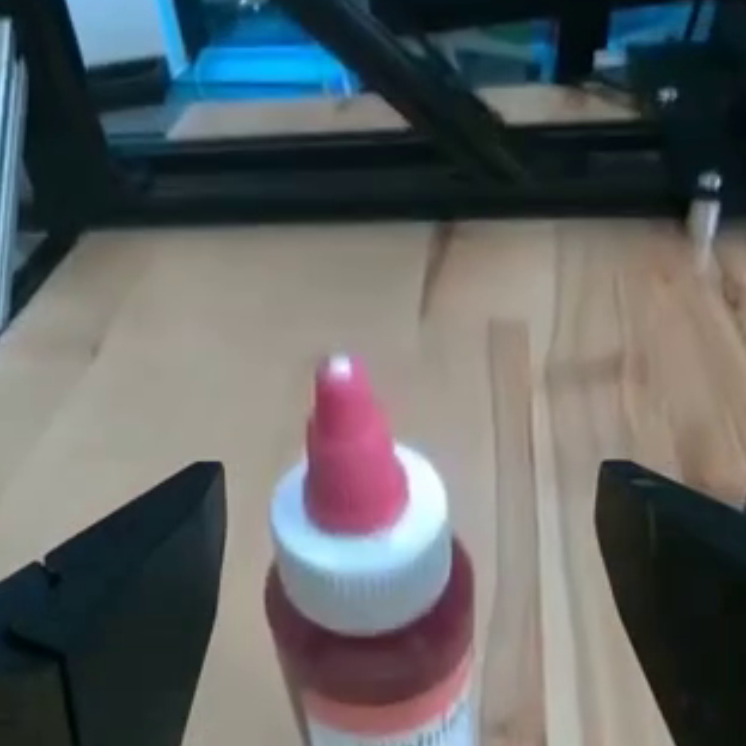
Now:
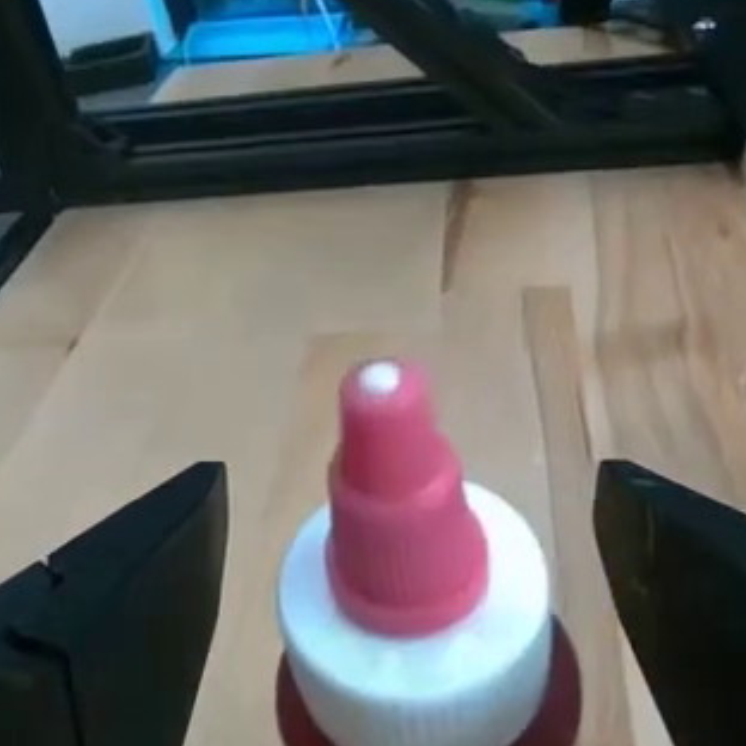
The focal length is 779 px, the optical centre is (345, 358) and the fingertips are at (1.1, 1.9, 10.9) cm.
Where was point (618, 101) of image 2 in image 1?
[582, 160]
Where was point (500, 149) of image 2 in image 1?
[479, 196]
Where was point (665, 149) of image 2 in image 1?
[623, 203]
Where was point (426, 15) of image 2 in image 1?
[414, 76]
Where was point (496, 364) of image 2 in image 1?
[460, 386]
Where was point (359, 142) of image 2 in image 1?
[354, 184]
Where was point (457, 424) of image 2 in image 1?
[421, 431]
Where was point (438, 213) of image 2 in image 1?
[421, 251]
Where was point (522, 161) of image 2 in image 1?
[498, 207]
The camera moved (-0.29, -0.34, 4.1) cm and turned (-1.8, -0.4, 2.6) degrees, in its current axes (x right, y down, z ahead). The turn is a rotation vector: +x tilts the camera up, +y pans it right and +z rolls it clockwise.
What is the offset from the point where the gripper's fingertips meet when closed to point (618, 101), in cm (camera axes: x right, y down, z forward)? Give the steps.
Match in image 1: (582, 160)
Lens distortion: small
With the camera's turn undone = (582, 160) rotated by (1.8, 0.4, -2.6) degrees = (580, 122)
Shift in x = 580 - 618 = -38 px
Pixels from centre = 580 - 345 = 235 px
Depth = (focal length * move right - pixels from centre * move ahead) / shift = (779 * (-0.29) - 235 * 4.1) / (-38) = (-225.91 - 963.5) / (-38) = -1189.41 / (-38) = 31.3 cm
Right of the camera = (x - centre x) * depth / focal length = (618 - 345) * 31.3 / 779 = 11.0 cm
Down from the camera = (y - centre y) * depth / focal length = (101 - 358) * 31.3 / 779 = -10.3 cm
Offset = (right, down, depth) - fingertips = (11.0, -10.3, 31.3) - (1.1, 1.9, 10.9) = (9.9, -12.2, 20.4) cm
Between the fingers? no
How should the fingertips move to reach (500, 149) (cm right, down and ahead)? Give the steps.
Match in image 1: (479, 196)
Lens distortion: small
With the camera's turn undone = (479, 196) rotated by (1.8, 0.4, -2.6) degrees = (477, 164)
Shift in x = 477 - 500 = -23 px
Pixels from centre = 477 - 345 = 132 px
Depth = (focal length * move right - pixels from centre * move ahead) / shift = (779 * (-0.29) - 132 * 4.1) / (-23) = (-225.91 - 541.2) / (-23) = -767.11 / (-23) = 33.4 cm
Right of the camera = (x - centre x) * depth / focal length = (500 - 345) * 33.4 / 779 = 6.6 cm
Down from the camera = (y - centre y) * depth / focal length = (149 - 358) * 33.4 / 779 = -9.0 cm
Offset = (right, down, depth) - fingertips = (6.6, -9.0, 33.4) - (1.1, 1.9, 10.9) = (5.5, -10.9, 22.5) cm
Between the fingers? no
